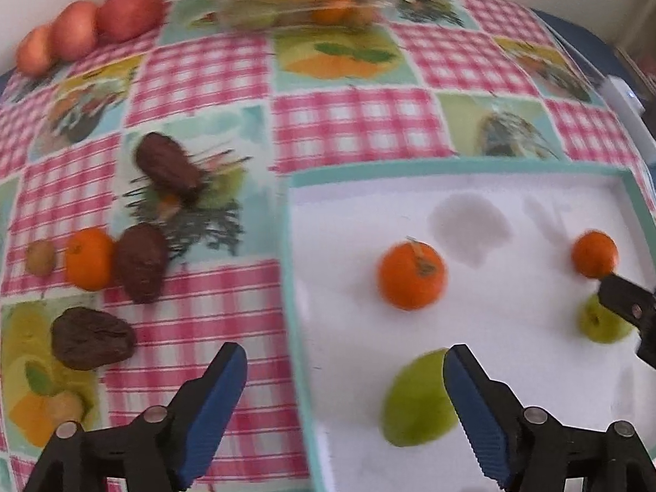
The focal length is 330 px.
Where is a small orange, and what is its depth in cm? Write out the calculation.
Position in the image: (413, 273)
Edge pixels: (379, 291), (442, 260)
Apparent size = √((442 - 379)² + (291 - 260)²) = 70 px
True size ≈ 3.5 cm
Distance from the camera = focal length · true size / apparent size = 330 · 3.5 / 70 = 16.5 cm
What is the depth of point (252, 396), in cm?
16.2
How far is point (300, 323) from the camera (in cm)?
17.3
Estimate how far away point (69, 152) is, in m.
0.20
